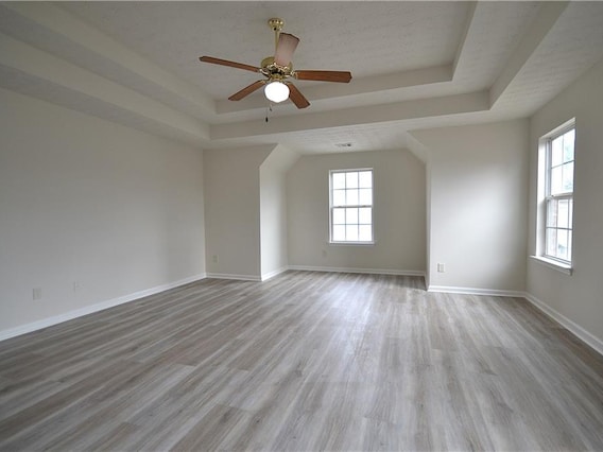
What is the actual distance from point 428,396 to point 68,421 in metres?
2.19

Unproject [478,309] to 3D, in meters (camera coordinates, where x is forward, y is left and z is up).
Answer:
(3.61, -2.19, -1.03)

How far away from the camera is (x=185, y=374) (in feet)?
7.29

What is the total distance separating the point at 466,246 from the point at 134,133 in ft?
16.7

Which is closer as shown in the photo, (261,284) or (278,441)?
(278,441)

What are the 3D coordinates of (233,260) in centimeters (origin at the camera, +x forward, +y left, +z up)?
(557, 129, -66)

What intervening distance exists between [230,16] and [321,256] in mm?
4725

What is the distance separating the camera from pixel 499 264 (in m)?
4.16

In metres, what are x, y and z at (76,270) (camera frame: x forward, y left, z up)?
(3.54, 2.69, -0.53)

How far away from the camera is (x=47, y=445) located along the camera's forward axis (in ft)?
5.09

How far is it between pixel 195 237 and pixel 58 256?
2.28 m

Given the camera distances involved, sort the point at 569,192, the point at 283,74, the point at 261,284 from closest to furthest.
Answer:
the point at 283,74 → the point at 569,192 → the point at 261,284

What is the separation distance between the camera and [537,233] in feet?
12.2

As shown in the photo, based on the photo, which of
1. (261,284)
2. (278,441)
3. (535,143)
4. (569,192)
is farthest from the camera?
(261,284)

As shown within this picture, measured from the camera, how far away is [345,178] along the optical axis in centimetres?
626

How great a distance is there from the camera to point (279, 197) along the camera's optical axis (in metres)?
6.18

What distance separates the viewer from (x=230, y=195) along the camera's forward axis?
550cm

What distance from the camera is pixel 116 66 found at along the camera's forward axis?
2.92 metres

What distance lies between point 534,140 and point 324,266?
4.14 m

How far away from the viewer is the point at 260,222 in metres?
5.38

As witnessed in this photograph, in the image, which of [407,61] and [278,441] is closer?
[278,441]

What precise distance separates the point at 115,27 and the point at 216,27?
2.88 feet

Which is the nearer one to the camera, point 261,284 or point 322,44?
point 322,44
